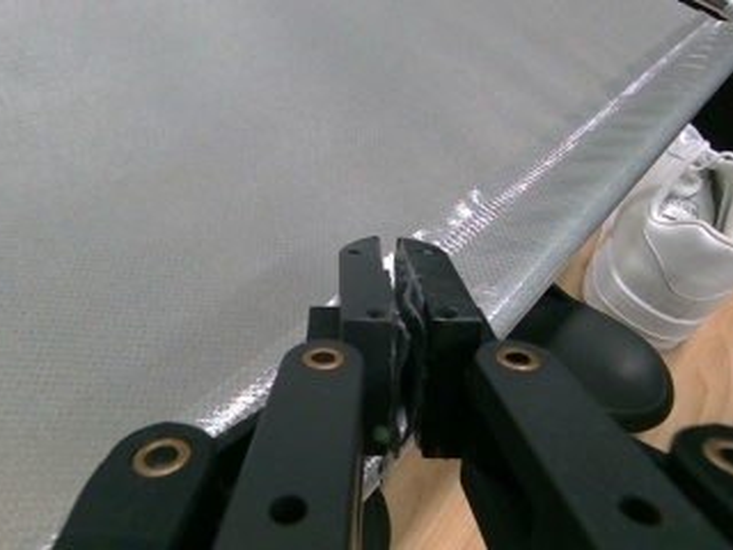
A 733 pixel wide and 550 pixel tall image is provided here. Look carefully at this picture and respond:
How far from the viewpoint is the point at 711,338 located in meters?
0.411

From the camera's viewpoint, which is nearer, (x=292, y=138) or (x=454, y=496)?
(x=292, y=138)

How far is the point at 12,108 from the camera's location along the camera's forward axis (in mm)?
163

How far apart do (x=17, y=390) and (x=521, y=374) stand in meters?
0.099

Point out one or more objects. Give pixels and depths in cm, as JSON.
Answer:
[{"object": "grey top shelf", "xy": [138, 182], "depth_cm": 15.8}]

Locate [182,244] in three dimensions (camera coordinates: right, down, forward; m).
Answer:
(-0.054, -0.009, 0.143)

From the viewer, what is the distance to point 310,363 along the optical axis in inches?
2.89

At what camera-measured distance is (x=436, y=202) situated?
6.81 inches

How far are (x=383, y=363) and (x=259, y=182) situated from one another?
0.106 metres

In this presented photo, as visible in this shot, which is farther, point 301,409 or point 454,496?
point 454,496

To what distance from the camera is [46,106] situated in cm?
16.6

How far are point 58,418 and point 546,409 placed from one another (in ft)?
0.300

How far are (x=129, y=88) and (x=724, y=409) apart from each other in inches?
16.95

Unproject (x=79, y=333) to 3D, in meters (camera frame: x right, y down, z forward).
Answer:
(-0.067, 0.014, 0.112)

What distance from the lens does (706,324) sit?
41.9 centimetres

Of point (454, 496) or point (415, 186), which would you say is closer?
point (415, 186)

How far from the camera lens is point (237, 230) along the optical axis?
0.505 ft

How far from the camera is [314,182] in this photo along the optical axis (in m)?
0.172
